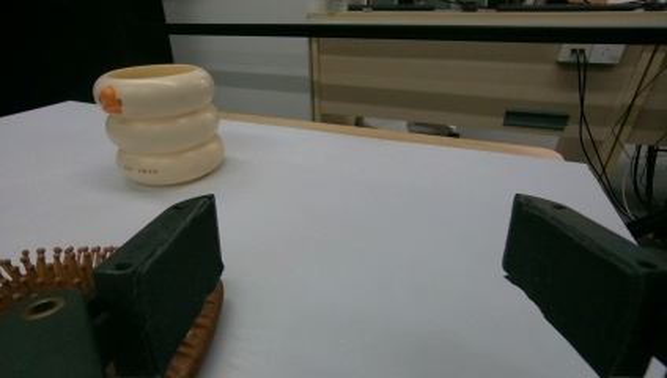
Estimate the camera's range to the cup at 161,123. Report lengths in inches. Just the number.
11.7
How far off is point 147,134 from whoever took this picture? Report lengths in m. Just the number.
0.293
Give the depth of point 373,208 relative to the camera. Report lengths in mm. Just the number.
287
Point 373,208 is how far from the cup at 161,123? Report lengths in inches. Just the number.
7.8
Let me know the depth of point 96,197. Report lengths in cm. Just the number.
30.8
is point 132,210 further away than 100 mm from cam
Yes.
